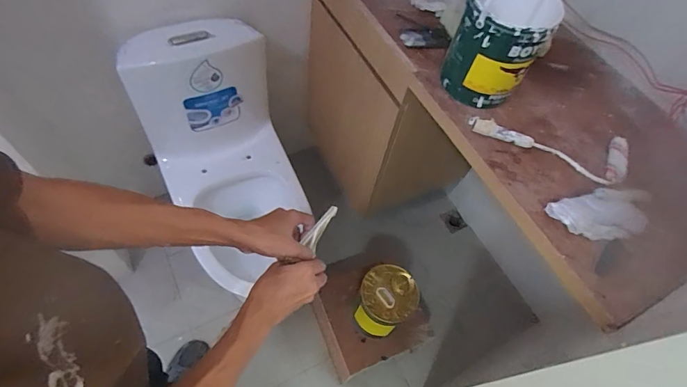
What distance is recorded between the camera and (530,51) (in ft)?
2.332

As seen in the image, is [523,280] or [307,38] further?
[523,280]

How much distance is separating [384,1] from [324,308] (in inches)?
35.20

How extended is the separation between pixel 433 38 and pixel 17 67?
2.957ft

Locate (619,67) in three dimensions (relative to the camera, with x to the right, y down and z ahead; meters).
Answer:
(0.648, -0.297, 0.924)

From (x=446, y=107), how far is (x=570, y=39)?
412 millimetres

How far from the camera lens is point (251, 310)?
49.4 centimetres

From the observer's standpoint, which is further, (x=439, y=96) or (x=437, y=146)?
(x=437, y=146)

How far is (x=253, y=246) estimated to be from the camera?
53.5 cm

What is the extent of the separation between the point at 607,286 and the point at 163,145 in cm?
114.1

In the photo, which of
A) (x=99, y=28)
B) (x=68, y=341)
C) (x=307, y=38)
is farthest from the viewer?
(x=307, y=38)

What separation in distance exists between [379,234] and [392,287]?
0.513 meters

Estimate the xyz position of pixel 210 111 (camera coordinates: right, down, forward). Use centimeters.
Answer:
(-37.3, -23.1, 110.0)

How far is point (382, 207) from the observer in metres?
1.634

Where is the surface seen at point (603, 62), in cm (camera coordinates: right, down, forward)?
(61.9, -31.2, 93.5)

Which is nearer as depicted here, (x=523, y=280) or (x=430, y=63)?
(x=430, y=63)

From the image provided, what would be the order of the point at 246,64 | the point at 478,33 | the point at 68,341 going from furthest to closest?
the point at 246,64 → the point at 478,33 → the point at 68,341

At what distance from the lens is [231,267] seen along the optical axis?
3.774 feet

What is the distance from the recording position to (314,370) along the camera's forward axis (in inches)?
51.14

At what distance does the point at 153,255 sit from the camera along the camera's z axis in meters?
1.399

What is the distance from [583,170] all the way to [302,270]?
57.8 cm

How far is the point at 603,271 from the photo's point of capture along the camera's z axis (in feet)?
2.196

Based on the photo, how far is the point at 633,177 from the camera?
88.7 centimetres
